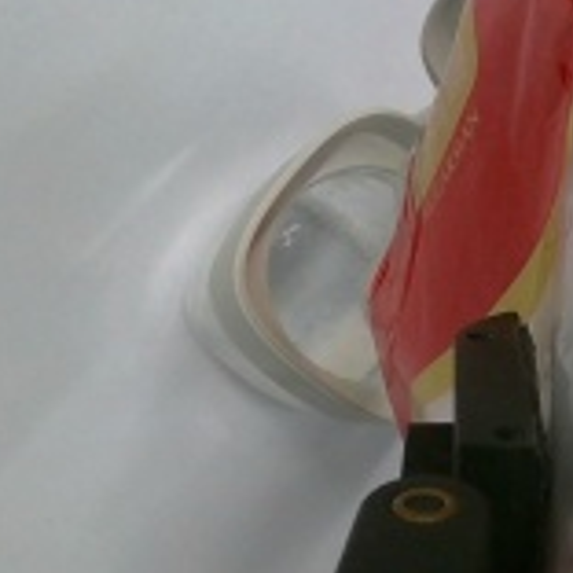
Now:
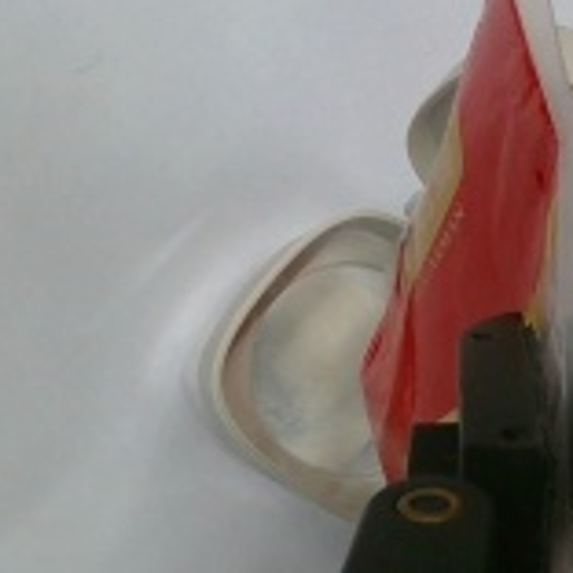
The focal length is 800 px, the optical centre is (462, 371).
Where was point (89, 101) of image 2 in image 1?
[80, 20]
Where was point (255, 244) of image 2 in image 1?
[252, 169]
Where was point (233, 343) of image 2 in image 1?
[256, 237]
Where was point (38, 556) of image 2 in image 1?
[43, 486]
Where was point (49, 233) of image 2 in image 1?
[43, 155]
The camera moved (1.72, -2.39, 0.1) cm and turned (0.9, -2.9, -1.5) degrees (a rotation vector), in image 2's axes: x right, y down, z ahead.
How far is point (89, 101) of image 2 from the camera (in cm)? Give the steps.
Match in image 1: (80, 20)
Lens distortion: small
With the camera's turn undone = (80, 20) rotated by (-0.9, 2.9, 1.5) degrees = (140, 33)
Disparity in y = 33 - 101 = -68 px
Pixels from centre = 33 - 371 = -338 px
Depth = (focal length × move down - pixels from centre × move ahead) / disparity = (800 × (-2.39) - (-338) × 0.1) / (-68) = (-1912 - (-33.8)) / (-68) = -1878.2 / (-68) = 27.6 cm
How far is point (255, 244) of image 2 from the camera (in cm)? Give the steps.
Match in image 1: (252, 169)
Lens distortion: small
With the camera's turn undone = (252, 169) rotated by (-0.9, 2.9, 1.5) degrees = (301, 180)
Disparity in y = 180 - 244 = -64 px
Pixels from centre = 180 - 371 = -191 px
Depth = (focal length × move down - pixels from centre × move ahead) / disparity = (800 × (-2.39) - (-191) × 0.1) / (-64) = (-1912 - (-19.1)) / (-64) = -1892.9 / (-64) = 29.6 cm
